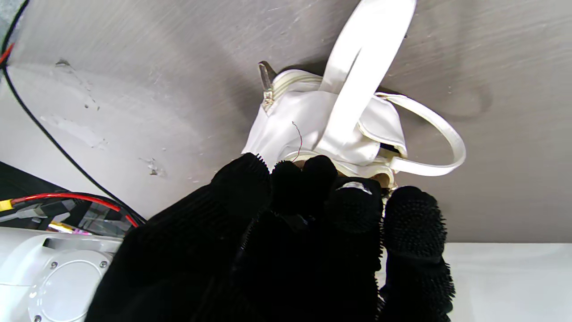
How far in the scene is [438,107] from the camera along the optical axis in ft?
0.774

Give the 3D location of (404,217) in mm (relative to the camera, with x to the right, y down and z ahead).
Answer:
(43, 16, 83)

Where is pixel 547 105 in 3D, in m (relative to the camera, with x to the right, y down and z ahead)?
(0.234, -0.057, 0.209)

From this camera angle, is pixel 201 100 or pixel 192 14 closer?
pixel 192 14

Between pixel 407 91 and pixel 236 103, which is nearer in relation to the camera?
pixel 407 91

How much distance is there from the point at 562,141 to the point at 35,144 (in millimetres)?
895

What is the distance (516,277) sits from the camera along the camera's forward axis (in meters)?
0.426

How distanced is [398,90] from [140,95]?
30.9 centimetres

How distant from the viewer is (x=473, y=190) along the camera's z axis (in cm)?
34.0

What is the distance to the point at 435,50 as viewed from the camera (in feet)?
0.628

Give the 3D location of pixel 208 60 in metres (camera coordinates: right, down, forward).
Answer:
(-0.072, -0.112, 0.249)

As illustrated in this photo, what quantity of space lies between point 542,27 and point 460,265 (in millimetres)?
461

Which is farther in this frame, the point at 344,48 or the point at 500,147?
the point at 500,147

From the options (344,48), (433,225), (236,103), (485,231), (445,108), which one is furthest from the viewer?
(485,231)

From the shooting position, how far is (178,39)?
23.5 centimetres

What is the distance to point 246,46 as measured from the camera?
0.226 meters

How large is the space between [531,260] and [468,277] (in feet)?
0.347

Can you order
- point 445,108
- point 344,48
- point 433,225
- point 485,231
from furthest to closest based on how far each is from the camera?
point 485,231, point 445,108, point 344,48, point 433,225

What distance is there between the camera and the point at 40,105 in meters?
0.399

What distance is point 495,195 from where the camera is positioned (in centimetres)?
34.1

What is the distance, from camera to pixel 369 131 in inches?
7.58

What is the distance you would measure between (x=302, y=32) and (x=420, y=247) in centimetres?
18.8

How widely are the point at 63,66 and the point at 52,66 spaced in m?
0.018
